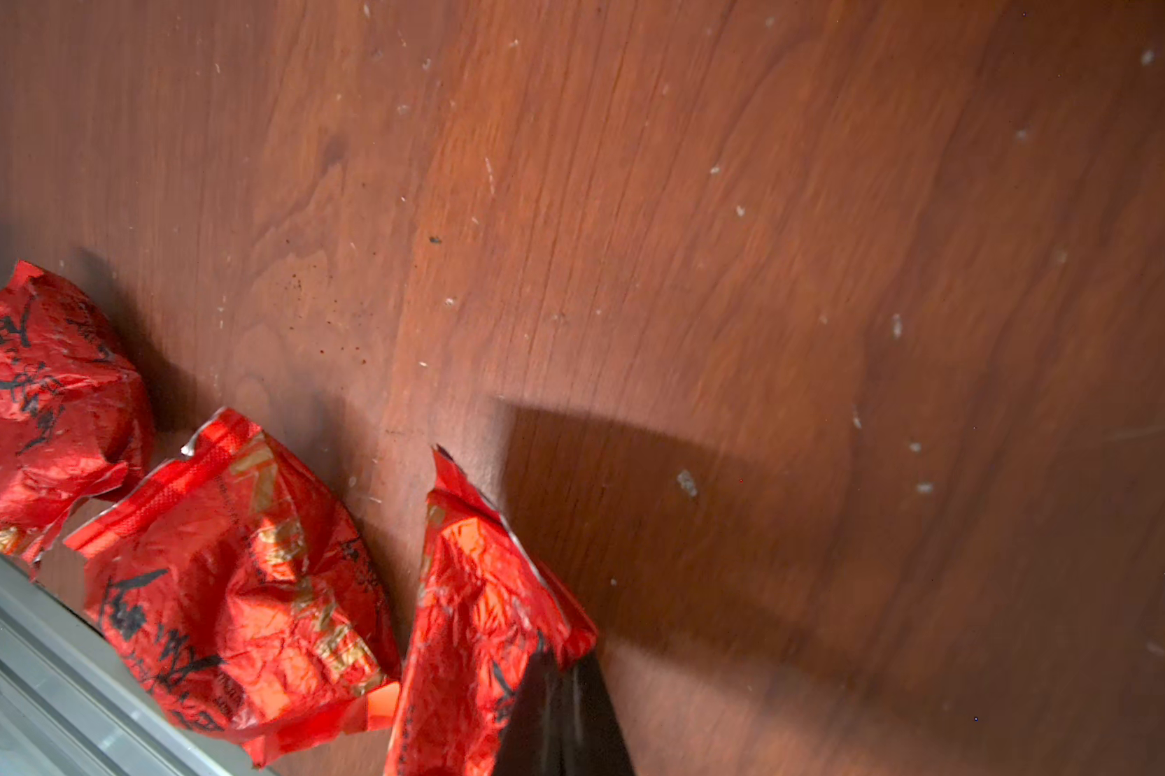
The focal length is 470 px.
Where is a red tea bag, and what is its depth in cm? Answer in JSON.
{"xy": [238, 604], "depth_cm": 11.6}
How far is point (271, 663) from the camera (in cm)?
11.7
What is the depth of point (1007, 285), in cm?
8.4
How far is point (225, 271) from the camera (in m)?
0.148
